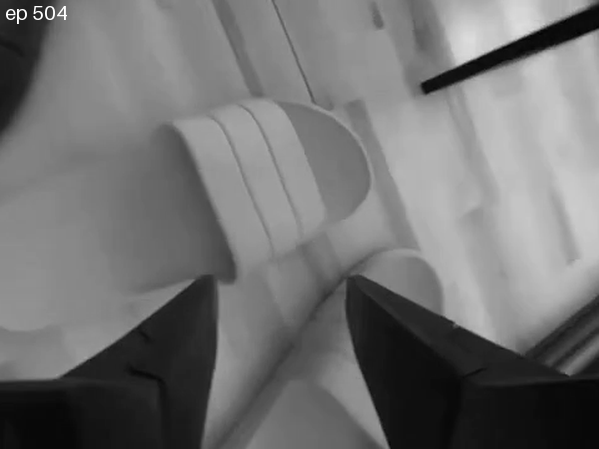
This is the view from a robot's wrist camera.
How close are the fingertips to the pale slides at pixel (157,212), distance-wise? About 16.4 cm
